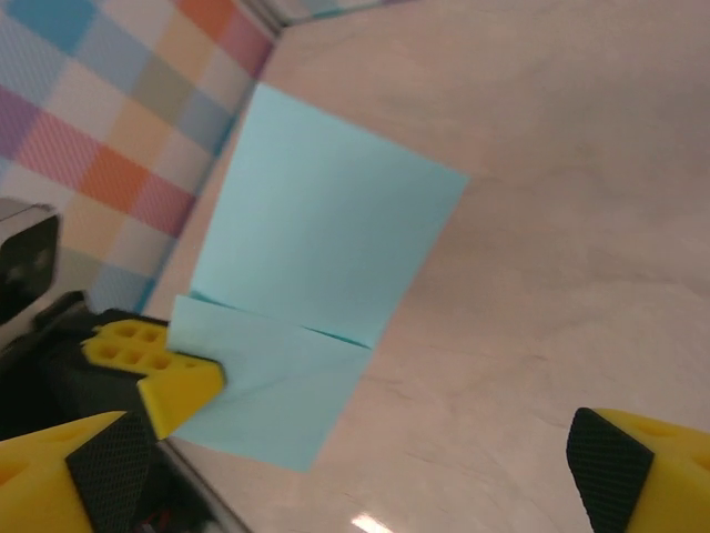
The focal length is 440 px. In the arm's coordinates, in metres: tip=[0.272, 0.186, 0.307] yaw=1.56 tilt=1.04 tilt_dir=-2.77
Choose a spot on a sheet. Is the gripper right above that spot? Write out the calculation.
Sheet: at (322, 239)
Going straight down, the gripper lands at: (579, 469)
Gap right in the picture: about -0.049 m
Gap up in the picture: about 0.088 m
Picture right, in the arm's axes = (cos(yaw), sin(yaw)) = (cos(1.56), sin(1.56)) = (0.011, 1.000)
Picture up, in the arm's axes = (-sin(yaw), cos(yaw)) = (-1.000, 0.011)
Move = gap right * picture right + gap up * picture up = -0.049 * (0.011, 1.000) + 0.088 * (-1.000, 0.011) = (-0.089, -0.048) m
Target = tip + move = (0.272, 0.186) + (-0.089, -0.048) = (0.183, 0.138) m
Distance to move = sqrt((-0.089)^2 + (-0.048)^2) = 0.101 m
Lined up (within 0.02 m)? 0.101 >= 0.02, so no
